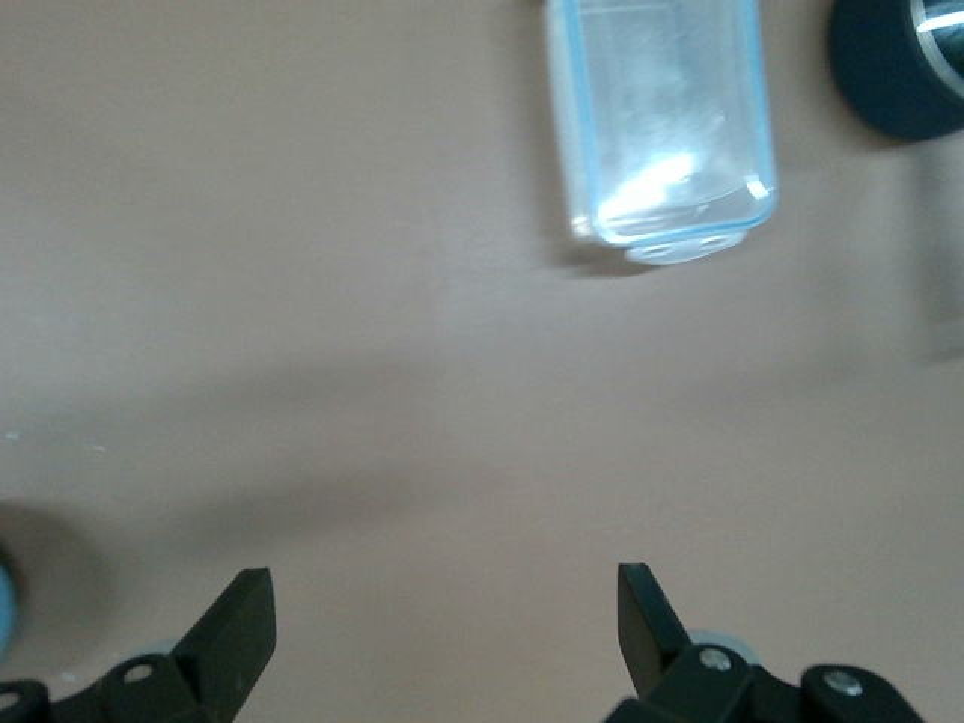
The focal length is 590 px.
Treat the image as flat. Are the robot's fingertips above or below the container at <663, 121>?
Below.

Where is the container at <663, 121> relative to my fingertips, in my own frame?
Right by 14.1 centimetres; up by 20.4 centimetres; forward by 27.8 centimetres.

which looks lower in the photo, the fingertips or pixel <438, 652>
Pixel <438, 652>.

